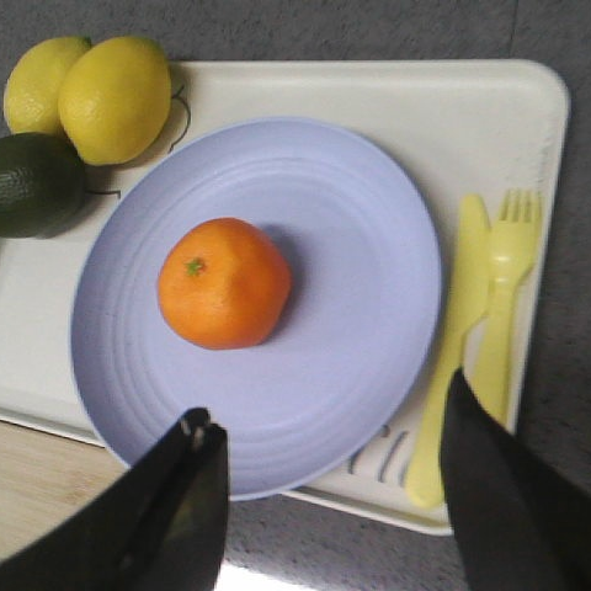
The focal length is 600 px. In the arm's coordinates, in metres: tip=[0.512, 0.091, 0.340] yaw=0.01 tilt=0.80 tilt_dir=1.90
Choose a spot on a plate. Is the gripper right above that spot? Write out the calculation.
Plate: pixel (301, 399)
Where the gripper would land: (467, 497)
Offset right in the image ≈ -0.083 m
Offset up in the image ≈ 0.054 m
Image right, in the arm's axes = (cos(yaw), sin(yaw)) = (cos(0.01), sin(0.01)) = (1.000, 0.010)
Image up, in the arm's axes = (-sin(yaw), cos(yaw)) = (-0.010, 1.000)
Move = offset right · image right + offset up · image up = -0.083 · (1.000, 0.010) + 0.054 · (-0.010, 1.000) = (-0.084, 0.053) m
New position = tip + move = (0.512, 0.091) + (-0.084, 0.053) = (0.428, 0.144) m
Length of the move = √((-0.084)² + 0.053²) = 0.099 m
Lined up (within 0.02 m)? 0.099 ≥ 0.02, so no
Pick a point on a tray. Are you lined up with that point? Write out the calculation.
Tray: pixel (475, 126)
Where the gripper would land: (467, 497)
Offset right in the image ≈ 0.029 m
Offset up in the image ≈ 0.202 m
Image right, in the arm's axes = (cos(yaw), sin(yaw)) = (cos(0.01), sin(0.01)) = (1.000, 0.010)
Image up, in the arm's axes = (-sin(yaw), cos(yaw)) = (-0.010, 1.000)
Move = offset right · image right + offset up · image up = 0.029 · (1.000, 0.010) + 0.202 · (-0.010, 1.000) = (0.027, 0.202) m
New position = tip + move = (0.512, 0.091) + (0.027, 0.202) = (0.539, 0.293) m
Length of the move = √(0.027² + 0.202²) = 0.204 m
Lined up (within 0.02 m)? 0.204 ≥ 0.02, so no
